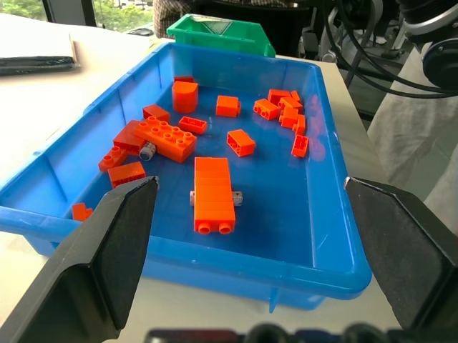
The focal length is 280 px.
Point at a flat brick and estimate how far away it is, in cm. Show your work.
Location: (213, 195)
Edge pixels: (191, 197), (232, 193)
Size in the image = √((232 − 191)² + (197 − 193)²) = 41 px
Actual size ≈ 3.2 cm
Depth = focal length × actual size ÷ size in the image = 280 × 3.2 ÷ 41 = 21.9 cm
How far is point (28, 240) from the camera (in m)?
0.184
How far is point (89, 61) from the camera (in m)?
0.506
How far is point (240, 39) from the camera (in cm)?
42.4
